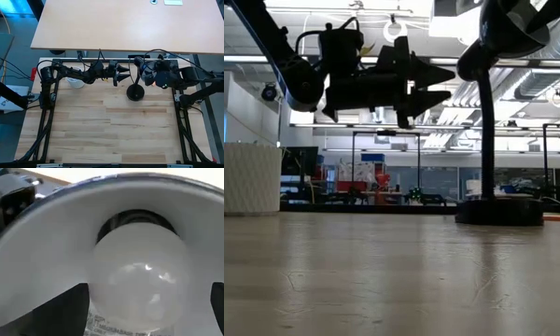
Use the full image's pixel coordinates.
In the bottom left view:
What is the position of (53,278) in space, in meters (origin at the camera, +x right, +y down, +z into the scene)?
(-0.033, 0.015, 0.126)

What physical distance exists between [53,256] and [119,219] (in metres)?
0.041

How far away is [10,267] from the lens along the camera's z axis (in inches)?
4.16

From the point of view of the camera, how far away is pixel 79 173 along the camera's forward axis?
2.707ft

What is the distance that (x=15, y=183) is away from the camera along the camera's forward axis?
251 millimetres

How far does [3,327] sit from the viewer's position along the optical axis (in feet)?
0.216

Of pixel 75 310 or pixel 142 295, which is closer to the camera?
pixel 75 310

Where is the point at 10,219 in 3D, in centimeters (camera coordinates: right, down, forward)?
(-11.3, -3.6, 25.6)

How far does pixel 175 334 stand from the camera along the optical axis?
129 mm

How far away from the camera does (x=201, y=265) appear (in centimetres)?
12.1

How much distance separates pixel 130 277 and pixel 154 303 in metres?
0.020

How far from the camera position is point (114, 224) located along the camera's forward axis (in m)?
0.118

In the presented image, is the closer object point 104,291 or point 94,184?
point 94,184

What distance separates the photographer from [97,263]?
0.123 meters

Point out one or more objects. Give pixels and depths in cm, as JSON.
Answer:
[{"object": "white frosted lightbulb", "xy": [141, 287], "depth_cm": 11.9}]

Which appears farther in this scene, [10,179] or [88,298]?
[10,179]

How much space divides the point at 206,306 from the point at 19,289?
0.103 m

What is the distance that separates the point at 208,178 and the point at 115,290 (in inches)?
27.04
